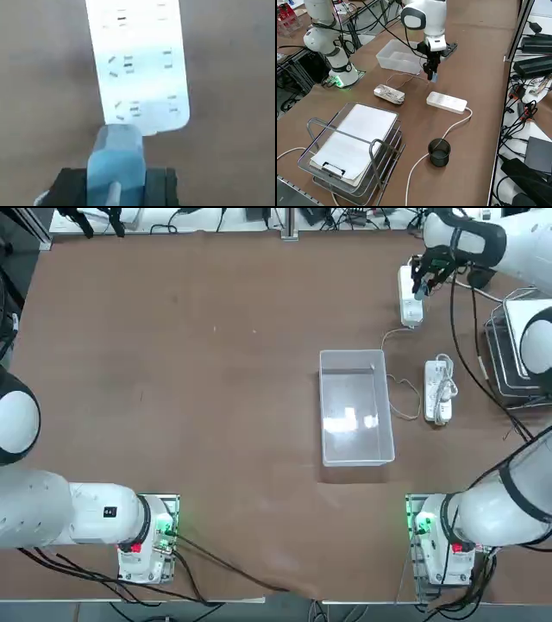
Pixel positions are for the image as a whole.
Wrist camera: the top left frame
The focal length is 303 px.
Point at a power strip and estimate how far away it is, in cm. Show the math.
Pixel: (128, 17)
Opposite edges: (88, 20), (179, 10)
Span in pixels = sqrt((179 - 88)^2 + (20 - 10)^2) = 92 px
Actual span: about 8.1 cm
Distance from the camera = focal length * actual span / span in pixels = 303 * 8.1 / 92 = 26.7 cm
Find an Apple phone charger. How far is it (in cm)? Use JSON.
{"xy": [113, 173], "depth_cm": 13.2}
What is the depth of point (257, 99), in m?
0.309
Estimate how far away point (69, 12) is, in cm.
28.2
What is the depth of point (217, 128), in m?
0.313
